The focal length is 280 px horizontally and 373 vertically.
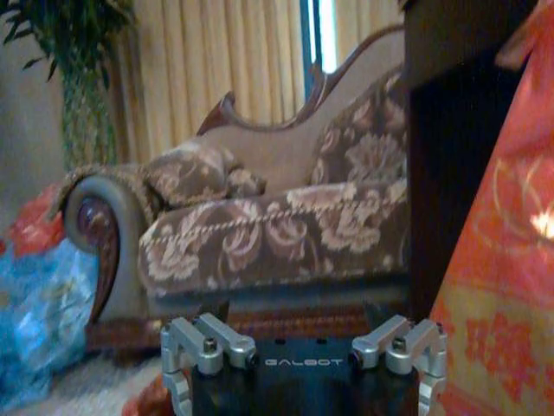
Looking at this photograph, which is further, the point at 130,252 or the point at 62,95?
the point at 62,95

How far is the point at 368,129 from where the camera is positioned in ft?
4.853

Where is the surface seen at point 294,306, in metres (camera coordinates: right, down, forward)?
(0.054, 0.253, 1.033)

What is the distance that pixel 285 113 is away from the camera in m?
2.386

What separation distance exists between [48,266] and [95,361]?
16.99 inches

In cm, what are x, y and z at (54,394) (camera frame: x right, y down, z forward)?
(-85.0, 51.1, 105.5)

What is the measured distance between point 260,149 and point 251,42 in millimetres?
951

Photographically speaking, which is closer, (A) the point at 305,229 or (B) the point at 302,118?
(A) the point at 305,229

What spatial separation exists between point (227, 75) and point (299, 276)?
191.5 cm

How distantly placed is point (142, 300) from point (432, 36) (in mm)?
1104

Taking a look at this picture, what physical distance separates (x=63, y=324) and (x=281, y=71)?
194.3 cm

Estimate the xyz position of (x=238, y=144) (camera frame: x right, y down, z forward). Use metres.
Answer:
(-0.273, -0.343, 1.848)

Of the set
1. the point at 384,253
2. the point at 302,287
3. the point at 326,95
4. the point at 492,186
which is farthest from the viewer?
the point at 326,95

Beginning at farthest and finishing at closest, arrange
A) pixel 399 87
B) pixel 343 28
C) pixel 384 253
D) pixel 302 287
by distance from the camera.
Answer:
pixel 343 28
pixel 399 87
pixel 302 287
pixel 384 253

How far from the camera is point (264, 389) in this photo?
11.8cm

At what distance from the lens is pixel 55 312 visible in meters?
1.100

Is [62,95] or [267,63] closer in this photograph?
[62,95]

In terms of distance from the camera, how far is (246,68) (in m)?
2.391

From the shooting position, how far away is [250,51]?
2.370m

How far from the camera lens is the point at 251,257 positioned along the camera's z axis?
0.935 metres

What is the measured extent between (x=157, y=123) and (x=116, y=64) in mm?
565

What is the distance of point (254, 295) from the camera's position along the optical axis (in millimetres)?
1043

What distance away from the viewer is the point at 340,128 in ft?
4.997
